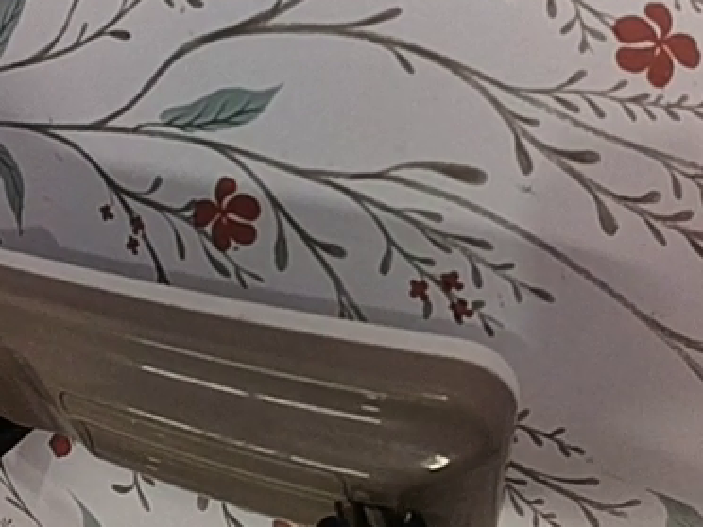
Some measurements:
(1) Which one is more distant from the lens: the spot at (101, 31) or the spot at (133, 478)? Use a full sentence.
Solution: Ranking the spot at (101, 31) and the spot at (133, 478) by depth, the farther comes out as the spot at (133, 478).
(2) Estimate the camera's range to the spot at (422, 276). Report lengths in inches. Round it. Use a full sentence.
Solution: The spot at (422, 276) has a depth from the camera of 5 inches.
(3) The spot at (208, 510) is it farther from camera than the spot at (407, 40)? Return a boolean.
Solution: true
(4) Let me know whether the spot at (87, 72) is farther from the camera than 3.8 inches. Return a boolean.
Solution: true
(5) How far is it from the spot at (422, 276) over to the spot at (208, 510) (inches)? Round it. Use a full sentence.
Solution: The straight-line distance between the spot at (422, 276) and the spot at (208, 510) is 3 inches.
